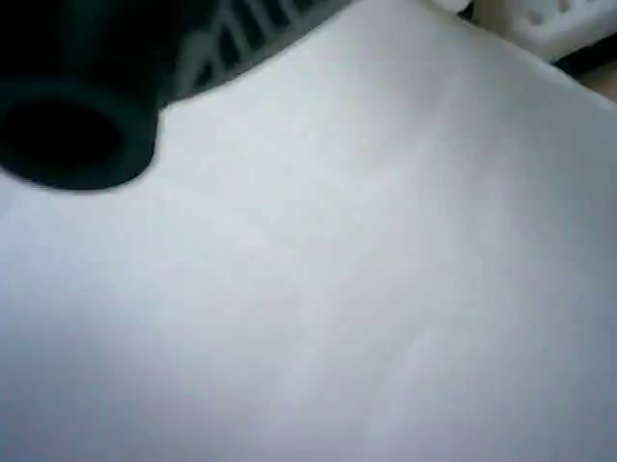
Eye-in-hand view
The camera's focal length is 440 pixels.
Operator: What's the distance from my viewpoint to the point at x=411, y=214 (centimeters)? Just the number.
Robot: 18.6
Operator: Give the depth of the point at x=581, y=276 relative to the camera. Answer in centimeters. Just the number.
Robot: 19.6
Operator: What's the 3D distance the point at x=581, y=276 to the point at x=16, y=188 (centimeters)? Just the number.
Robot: 25.0
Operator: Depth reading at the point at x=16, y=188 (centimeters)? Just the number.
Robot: 18.7
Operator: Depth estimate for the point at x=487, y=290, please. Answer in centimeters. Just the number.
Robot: 20.1
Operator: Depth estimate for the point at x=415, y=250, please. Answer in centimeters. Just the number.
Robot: 19.3
